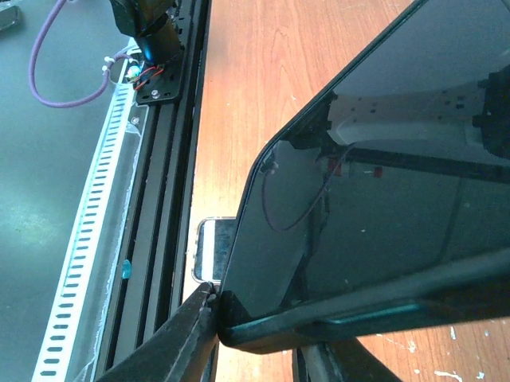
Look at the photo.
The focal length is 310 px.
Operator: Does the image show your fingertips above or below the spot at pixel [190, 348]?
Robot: In the image, the fingertips are above the spot at pixel [190, 348].
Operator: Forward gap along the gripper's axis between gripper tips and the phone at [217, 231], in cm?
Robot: That'd be 22.0 cm.
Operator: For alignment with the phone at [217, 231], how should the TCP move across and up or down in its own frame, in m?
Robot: It's 0.047 m left and 0.132 m down.
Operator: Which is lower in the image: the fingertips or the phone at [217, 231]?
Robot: In the image, the fingertips appear lower than the phone at [217, 231].
